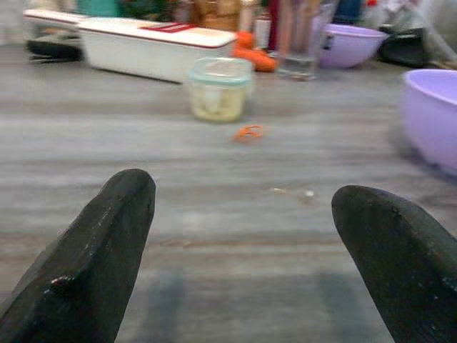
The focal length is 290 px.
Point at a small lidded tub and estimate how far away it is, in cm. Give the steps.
Pixel: (219, 87)
Opposite edges: (186, 89), (251, 89)
Span in pixels = 251 - 186 = 65 px
Real span ≈ 6.5 cm
Distance = focal length × real span / span in pixels = 290 × 6.5 / 65 = 29.0 cm
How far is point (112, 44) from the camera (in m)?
0.386
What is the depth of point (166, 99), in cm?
34.3
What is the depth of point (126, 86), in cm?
37.6
